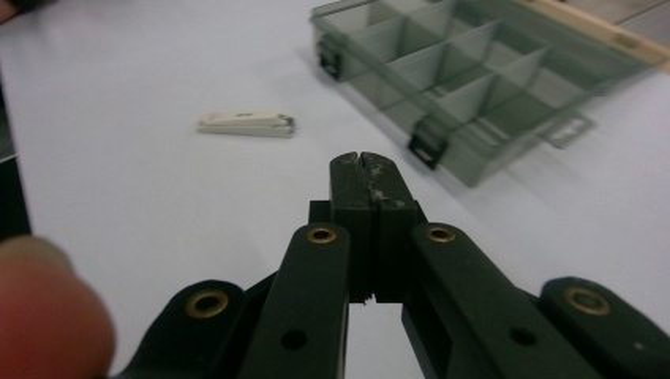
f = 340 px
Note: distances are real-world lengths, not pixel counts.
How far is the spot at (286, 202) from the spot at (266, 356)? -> Roughly 17.3 cm.
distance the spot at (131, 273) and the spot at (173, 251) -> Roughly 2.3 cm.
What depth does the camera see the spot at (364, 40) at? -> Roughly 27.5 cm.
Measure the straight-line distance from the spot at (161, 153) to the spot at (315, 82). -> Roughly 13.5 cm.
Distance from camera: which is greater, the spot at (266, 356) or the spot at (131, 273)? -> The spot at (131, 273).
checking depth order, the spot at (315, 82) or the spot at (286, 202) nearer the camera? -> The spot at (286, 202).
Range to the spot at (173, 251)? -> Roughly 19.6 cm.
